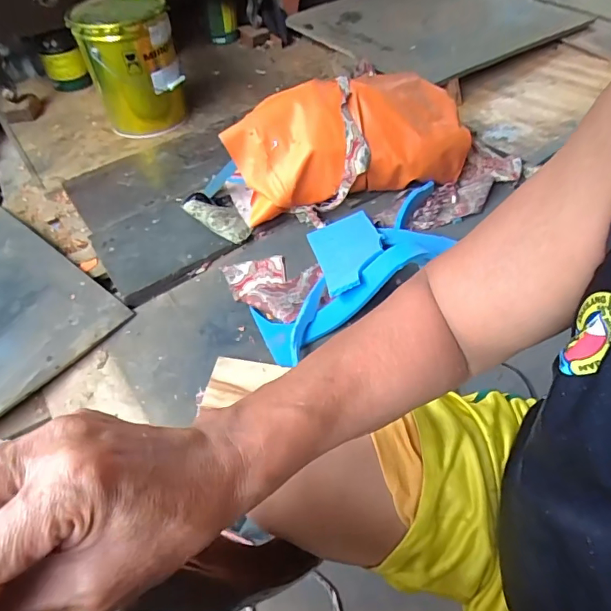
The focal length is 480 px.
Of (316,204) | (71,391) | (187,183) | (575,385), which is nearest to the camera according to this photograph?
(575,385)

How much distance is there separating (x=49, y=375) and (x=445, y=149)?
1021mm

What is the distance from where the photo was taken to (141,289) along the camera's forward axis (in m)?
1.123

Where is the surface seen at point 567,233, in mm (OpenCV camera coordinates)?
(135, -37, 245)

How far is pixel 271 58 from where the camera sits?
77.35 inches

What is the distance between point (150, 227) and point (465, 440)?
3.551ft

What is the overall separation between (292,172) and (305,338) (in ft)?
1.296

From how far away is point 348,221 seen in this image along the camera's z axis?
1142mm

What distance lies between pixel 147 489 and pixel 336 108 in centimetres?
104.3

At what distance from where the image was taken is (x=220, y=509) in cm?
22.1

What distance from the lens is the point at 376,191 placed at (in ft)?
3.979

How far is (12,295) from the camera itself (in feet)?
3.704

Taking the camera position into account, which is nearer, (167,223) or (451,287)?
(451,287)

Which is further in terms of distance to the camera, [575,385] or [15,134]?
[15,134]

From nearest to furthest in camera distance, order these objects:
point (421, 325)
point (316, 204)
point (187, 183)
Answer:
point (421, 325)
point (316, 204)
point (187, 183)

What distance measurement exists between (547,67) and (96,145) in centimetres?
160.2

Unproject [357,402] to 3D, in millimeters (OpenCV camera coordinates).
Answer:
(32, 60, 294)

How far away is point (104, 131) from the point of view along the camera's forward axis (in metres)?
1.694

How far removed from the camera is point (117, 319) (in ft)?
3.532

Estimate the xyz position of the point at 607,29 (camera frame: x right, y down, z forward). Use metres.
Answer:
(1.160, -1.059, 1.835)

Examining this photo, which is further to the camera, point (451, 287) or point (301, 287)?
point (301, 287)

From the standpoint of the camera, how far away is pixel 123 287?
116.1 cm

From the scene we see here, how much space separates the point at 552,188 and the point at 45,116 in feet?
6.692
